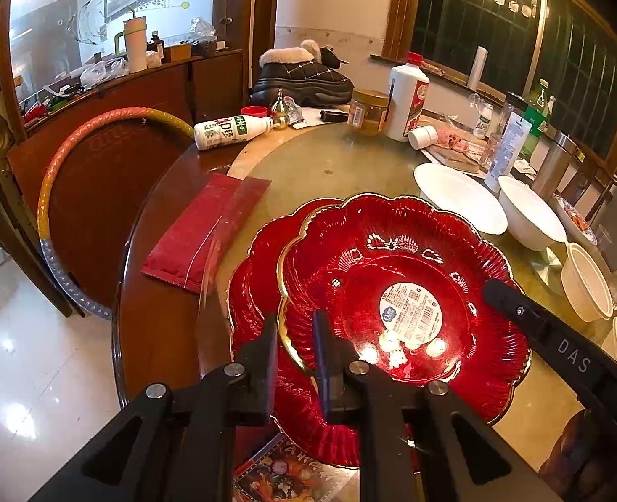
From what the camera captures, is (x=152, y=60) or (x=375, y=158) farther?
(x=152, y=60)

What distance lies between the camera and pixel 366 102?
0.406m

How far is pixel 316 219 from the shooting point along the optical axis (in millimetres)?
159

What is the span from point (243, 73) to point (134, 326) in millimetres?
1543

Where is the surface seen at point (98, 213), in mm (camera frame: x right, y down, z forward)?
(-822, -150, 768)

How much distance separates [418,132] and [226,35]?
1403mm

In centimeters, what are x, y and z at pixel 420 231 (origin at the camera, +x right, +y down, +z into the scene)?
(8.5, -1.5, 18.3)

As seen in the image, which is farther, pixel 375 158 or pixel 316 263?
pixel 375 158

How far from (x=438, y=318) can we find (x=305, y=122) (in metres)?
0.493

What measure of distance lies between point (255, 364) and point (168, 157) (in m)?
1.196

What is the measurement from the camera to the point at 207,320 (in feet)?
0.658

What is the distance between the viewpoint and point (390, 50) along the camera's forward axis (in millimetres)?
1192

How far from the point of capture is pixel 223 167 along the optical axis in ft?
1.255

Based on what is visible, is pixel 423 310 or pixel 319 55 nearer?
pixel 423 310

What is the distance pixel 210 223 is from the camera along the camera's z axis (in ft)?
0.890

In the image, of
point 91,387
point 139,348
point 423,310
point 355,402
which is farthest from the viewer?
point 91,387

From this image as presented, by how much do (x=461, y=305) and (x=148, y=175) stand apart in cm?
117.6

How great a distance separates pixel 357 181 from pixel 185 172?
10.36 inches

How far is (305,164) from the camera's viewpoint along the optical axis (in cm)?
36.2

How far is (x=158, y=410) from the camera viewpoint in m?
0.054

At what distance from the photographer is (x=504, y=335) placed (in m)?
0.128

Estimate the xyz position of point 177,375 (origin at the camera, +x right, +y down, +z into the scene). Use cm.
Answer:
(-10.7, 10.3, 17.7)

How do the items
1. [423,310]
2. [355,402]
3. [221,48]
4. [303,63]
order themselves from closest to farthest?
1. [355,402]
2. [423,310]
3. [303,63]
4. [221,48]
